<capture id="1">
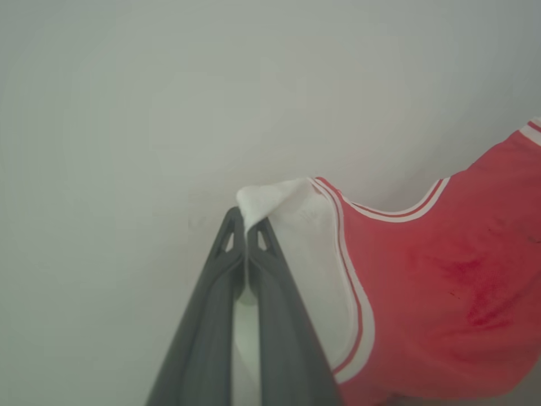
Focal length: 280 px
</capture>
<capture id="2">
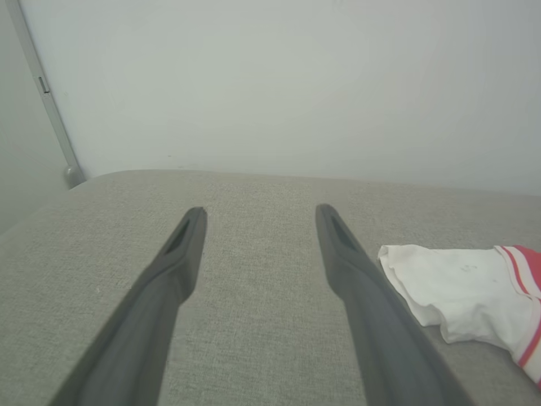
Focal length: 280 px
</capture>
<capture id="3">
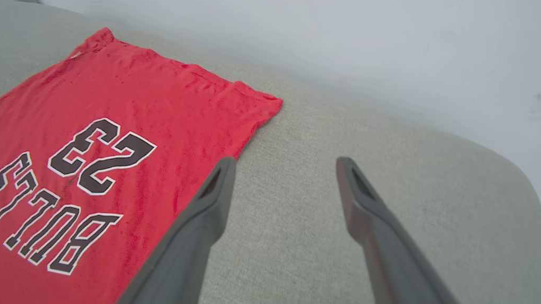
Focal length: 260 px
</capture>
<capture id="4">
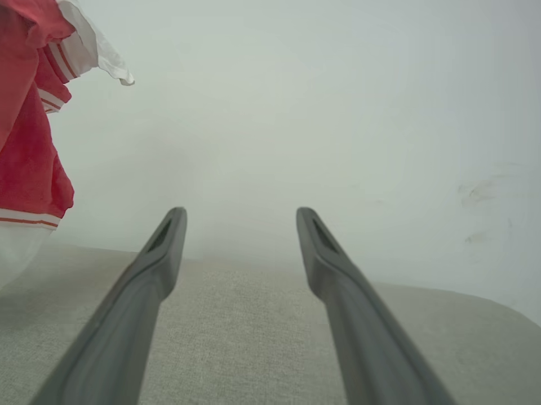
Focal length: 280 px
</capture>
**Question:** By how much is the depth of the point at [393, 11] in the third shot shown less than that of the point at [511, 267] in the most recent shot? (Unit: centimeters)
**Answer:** 17.2 cm

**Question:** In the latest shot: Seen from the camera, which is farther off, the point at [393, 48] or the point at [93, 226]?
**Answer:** The point at [93, 226]

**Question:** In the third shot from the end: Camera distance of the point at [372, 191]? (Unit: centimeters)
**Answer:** 39.2 cm

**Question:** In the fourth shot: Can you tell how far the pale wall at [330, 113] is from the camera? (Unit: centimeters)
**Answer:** 51.7 cm

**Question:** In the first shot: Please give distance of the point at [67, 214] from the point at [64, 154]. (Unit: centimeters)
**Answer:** 6.0 cm

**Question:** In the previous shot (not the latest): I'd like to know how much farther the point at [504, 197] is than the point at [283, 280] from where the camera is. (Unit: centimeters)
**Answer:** 7.5 cm

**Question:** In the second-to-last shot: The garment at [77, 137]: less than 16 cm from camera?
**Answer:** Nope

